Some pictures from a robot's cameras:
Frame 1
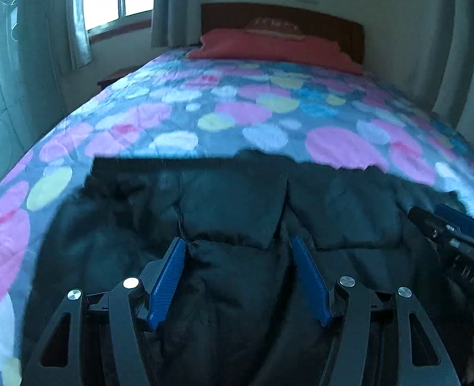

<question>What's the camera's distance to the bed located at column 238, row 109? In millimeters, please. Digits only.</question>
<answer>416</answer>
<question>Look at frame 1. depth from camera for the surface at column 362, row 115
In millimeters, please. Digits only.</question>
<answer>425</answer>
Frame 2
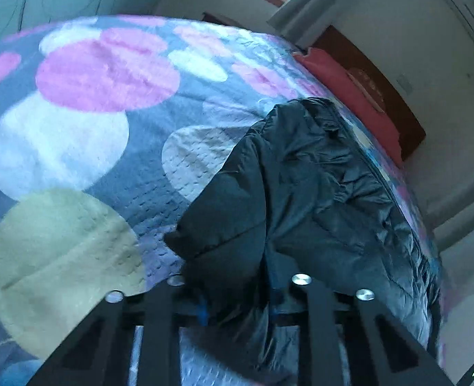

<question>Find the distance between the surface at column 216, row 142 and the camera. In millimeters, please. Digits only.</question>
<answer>194</answer>
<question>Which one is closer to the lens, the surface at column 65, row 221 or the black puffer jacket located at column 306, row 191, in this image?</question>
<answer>surface at column 65, row 221</answer>
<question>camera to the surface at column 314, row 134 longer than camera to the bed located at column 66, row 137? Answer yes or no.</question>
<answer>Yes</answer>
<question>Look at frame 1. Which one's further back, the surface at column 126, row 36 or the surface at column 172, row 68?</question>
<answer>surface at column 126, row 36</answer>
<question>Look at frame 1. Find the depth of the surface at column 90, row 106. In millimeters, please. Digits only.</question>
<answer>479</answer>
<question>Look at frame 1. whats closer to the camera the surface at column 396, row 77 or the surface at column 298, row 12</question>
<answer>surface at column 396, row 77</answer>
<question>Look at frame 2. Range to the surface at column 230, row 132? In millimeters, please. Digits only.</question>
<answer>215</answer>
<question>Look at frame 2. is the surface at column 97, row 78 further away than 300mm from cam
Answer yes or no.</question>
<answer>No</answer>
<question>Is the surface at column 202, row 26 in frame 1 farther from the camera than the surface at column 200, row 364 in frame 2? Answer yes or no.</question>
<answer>Yes</answer>
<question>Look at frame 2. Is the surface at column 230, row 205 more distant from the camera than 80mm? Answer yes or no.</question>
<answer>Yes</answer>
